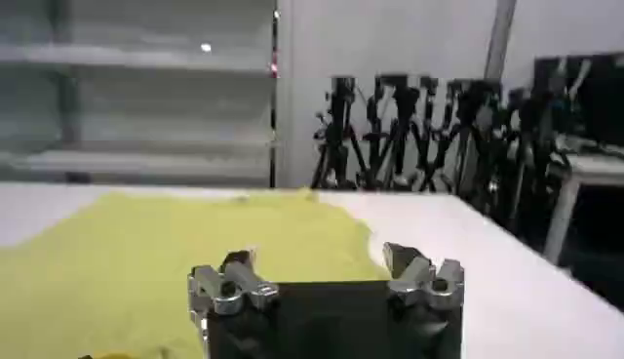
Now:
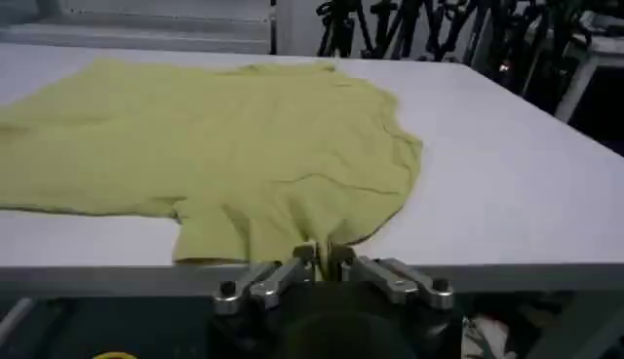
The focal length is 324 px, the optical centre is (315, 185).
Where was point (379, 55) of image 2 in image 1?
[372, 175]
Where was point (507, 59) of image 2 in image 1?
[494, 175]
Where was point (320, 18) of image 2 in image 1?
[316, 143]
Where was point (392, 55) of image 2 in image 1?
[384, 173]
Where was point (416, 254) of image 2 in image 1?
out of view
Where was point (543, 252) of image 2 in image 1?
out of view
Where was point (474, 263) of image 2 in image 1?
out of view
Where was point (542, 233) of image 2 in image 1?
out of view
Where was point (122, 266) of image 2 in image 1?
out of view
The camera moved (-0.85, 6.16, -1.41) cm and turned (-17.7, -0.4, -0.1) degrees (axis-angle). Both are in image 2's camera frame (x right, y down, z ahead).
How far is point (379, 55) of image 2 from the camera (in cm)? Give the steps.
Same point in image 1: (372, 175)
Lens distortion: small
Corrected for the turn = (372, 175) rotated by (17.7, 0.4, 0.1) degrees = (378, 70)
Parallax in y = 70 - 55 = 15 px
Pixels from centre = 70 - 185 = -115 px
Depth = (focal length × move down - pixels from centre × move ahead) / parallax = (324 × 6.16 - (-115) × (-1.41)) / 15 = (1995.84 - 162.15) / 15 = 1833.69 / 15 = 122.2 cm
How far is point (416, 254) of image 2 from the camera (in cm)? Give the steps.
Same point in image 1: out of view, so can't triangulate
Estimated depth ≈ 23.1 cm
